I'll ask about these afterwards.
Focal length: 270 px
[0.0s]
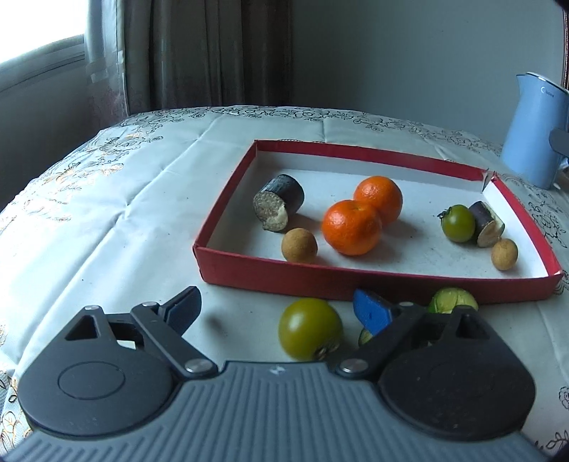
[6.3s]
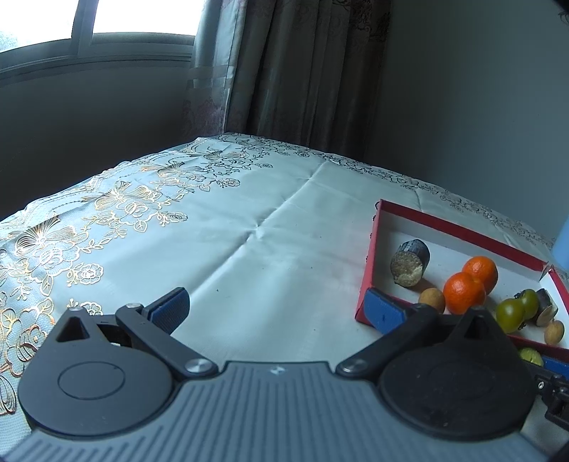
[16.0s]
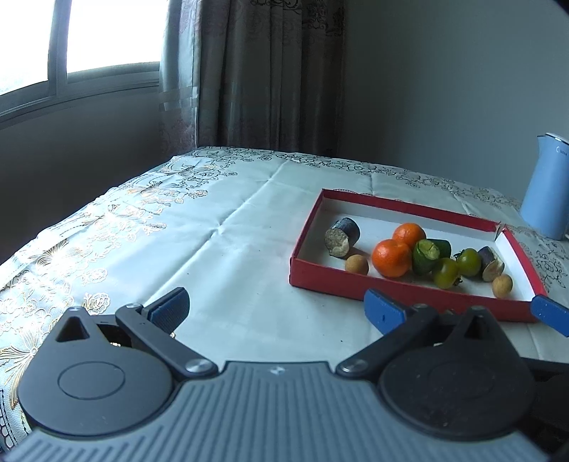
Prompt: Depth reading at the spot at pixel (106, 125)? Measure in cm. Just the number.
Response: 67.9

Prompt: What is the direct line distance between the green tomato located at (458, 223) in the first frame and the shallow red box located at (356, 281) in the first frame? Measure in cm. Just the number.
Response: 13.1

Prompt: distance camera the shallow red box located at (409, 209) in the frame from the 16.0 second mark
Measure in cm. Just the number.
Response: 36.5

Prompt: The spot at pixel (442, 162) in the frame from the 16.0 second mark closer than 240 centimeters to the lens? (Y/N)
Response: Y

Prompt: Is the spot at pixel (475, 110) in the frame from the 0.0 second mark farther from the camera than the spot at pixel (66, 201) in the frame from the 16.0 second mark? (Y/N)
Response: Y

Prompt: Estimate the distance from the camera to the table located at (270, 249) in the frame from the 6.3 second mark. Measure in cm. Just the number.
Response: 25.0

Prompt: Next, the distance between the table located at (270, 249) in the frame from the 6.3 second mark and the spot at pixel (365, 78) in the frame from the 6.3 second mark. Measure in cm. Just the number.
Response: 118.3

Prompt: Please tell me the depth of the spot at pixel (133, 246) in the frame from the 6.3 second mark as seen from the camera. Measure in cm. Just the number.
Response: 21.8

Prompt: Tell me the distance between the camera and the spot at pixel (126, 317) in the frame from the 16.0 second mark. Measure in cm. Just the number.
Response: 8.3

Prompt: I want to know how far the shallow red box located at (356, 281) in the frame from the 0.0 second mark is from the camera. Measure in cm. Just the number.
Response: 14.6

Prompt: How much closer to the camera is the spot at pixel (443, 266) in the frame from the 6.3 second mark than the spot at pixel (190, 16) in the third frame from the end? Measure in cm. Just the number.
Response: 32.4

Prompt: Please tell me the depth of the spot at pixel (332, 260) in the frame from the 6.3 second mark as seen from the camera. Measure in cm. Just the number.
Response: 24.8

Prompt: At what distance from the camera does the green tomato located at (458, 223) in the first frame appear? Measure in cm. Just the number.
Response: 19.6

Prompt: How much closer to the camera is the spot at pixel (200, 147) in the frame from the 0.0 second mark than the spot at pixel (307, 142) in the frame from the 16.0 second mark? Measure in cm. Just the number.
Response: 90.1

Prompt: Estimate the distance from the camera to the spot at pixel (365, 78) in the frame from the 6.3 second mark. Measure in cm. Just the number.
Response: 107.6

